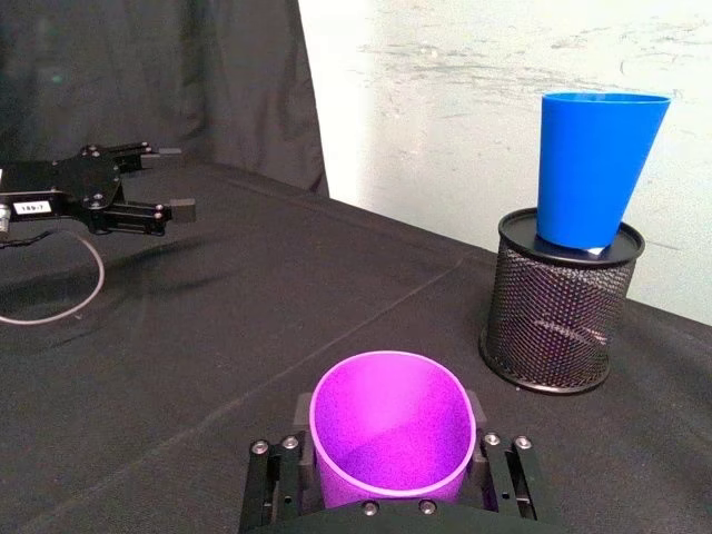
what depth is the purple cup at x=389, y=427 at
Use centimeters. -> 17.4 cm.
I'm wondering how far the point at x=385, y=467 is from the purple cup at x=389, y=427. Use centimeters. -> 1.8 cm.
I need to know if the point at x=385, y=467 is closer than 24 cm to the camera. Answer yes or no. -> Yes.
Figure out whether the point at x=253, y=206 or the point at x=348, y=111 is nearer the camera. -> The point at x=253, y=206.
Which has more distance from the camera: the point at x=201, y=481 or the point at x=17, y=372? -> The point at x=17, y=372.
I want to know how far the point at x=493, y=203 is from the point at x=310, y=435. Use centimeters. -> 68.9 cm.
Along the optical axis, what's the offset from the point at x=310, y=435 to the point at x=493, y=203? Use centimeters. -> 61.7 cm.
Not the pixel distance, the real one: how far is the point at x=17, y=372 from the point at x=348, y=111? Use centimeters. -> 80.4 cm.
